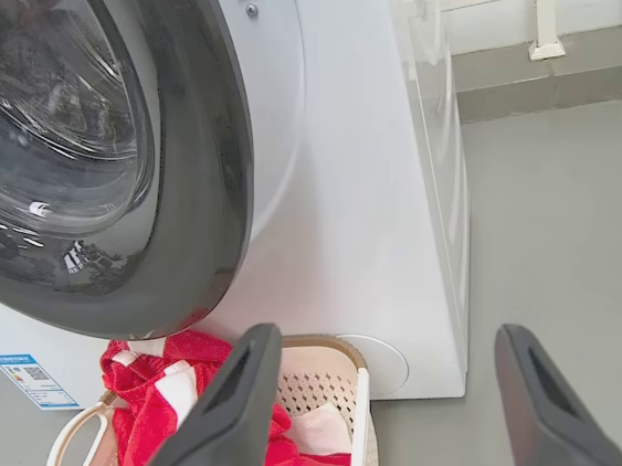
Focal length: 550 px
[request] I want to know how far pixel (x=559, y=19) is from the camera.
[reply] approx. 1170 millimeters
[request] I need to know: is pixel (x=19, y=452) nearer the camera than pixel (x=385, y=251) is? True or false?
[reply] false
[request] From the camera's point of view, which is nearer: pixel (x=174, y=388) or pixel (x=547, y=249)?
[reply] pixel (x=174, y=388)
